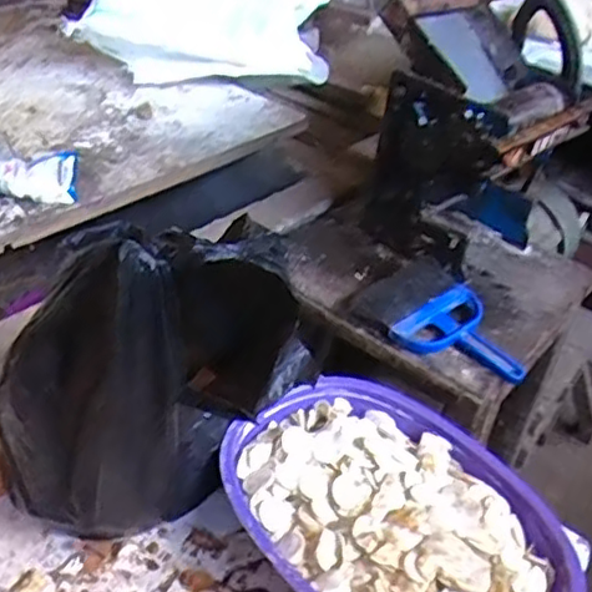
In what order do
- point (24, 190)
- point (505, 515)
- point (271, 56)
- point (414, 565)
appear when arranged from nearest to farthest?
point (414, 565) → point (505, 515) → point (24, 190) → point (271, 56)

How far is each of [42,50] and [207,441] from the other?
3.613 feet

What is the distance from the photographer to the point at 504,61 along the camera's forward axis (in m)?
0.923

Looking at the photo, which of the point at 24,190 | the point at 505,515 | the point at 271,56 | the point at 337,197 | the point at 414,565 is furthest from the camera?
the point at 271,56

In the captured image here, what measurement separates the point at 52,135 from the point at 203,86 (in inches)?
12.56

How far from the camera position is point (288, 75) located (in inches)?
54.06

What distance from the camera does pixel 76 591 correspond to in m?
0.600

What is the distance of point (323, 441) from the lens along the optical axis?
653mm

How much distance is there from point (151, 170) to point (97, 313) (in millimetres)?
649

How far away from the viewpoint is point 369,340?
34.50 inches

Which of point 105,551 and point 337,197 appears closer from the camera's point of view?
point 105,551

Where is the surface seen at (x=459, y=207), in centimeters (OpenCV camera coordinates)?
(23.9, -13.0, 107.7)

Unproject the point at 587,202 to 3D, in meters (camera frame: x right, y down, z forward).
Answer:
(0.550, -0.176, 1.377)

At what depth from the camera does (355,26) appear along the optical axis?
1.736m

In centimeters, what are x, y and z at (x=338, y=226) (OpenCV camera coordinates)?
(6.6, -10.8, 114.8)

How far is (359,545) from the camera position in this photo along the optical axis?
0.574m

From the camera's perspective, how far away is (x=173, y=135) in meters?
1.204

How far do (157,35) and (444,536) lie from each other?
3.635 ft

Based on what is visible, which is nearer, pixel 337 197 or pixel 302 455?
pixel 302 455

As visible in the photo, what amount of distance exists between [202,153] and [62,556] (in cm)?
69.5

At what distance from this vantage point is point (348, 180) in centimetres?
114.2

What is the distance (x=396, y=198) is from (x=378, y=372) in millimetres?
241

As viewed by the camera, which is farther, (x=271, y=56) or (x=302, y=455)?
(x=271, y=56)
